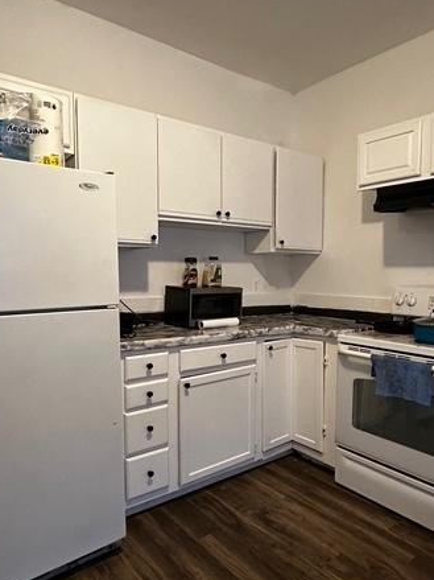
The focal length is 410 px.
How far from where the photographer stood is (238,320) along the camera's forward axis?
2.47 meters

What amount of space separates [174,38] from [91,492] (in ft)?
8.41

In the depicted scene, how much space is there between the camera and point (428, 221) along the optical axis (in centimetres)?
244

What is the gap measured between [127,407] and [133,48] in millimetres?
2101

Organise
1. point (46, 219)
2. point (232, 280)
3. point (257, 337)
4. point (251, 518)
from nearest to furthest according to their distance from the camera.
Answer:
point (46, 219) → point (251, 518) → point (257, 337) → point (232, 280)

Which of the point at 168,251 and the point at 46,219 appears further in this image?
the point at 168,251

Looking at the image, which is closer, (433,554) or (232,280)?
(433,554)

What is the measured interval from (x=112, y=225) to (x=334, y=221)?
1857 millimetres

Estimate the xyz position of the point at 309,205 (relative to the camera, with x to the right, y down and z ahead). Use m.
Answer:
(0.68, -0.61, 3.00)

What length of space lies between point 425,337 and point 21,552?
194 centimetres

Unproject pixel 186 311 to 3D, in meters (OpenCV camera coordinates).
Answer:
(-0.17, 0.12, 2.36)

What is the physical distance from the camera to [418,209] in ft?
7.54

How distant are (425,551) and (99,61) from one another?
9.84 ft

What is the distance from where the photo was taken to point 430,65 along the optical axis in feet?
7.97

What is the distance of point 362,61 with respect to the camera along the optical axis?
279 cm

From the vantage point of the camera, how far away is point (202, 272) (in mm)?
2828

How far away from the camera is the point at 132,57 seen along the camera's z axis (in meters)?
2.56

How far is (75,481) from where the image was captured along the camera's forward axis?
5.42 ft

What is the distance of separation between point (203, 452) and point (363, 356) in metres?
1.00

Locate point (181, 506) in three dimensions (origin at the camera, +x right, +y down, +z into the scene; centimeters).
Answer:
(-18, 114, 214)

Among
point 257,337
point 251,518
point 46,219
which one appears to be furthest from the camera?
point 257,337

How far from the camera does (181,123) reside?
2398 millimetres

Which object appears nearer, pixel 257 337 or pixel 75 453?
pixel 75 453
